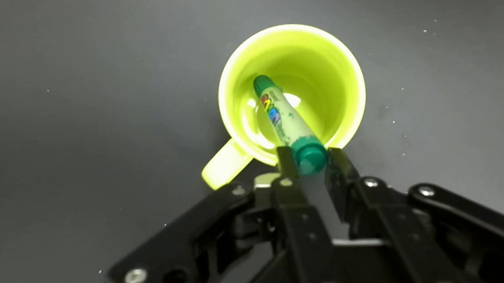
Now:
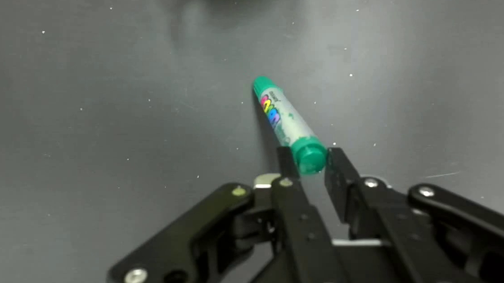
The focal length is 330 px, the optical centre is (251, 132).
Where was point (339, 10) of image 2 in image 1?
[388, 159]
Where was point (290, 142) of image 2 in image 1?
moved
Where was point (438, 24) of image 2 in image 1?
[478, 145]
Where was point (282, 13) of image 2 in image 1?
hidden
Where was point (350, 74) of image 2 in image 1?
hidden
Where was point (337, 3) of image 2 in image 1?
[384, 153]
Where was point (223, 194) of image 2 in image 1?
on the gripper
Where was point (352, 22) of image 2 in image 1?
[404, 166]
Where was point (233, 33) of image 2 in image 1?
hidden
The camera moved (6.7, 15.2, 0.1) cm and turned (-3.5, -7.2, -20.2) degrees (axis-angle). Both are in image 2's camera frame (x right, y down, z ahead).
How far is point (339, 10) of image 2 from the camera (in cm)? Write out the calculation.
Same point in image 1: (388, 159)
Lens distortion: small
Without the rotation = (388, 159) rotated by (3.5, 7.2, 20.2) degrees = (422, 196)
Disparity in y = 196 - 10 = 186 px
Pixels from centre = 196 - 132 = 64 px
Depth = (focal length * move down - pixels from centre * move ahead) / disparity = (330 * 15.2 - 64 * 0.1) / 186 = (5016 - 6.4) / 186 = 5009.6 / 186 = 26.9 cm
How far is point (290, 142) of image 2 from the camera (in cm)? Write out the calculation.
Same point in image 1: it moved, so can't triangulate
Depth by eye ≈ 18.1 cm
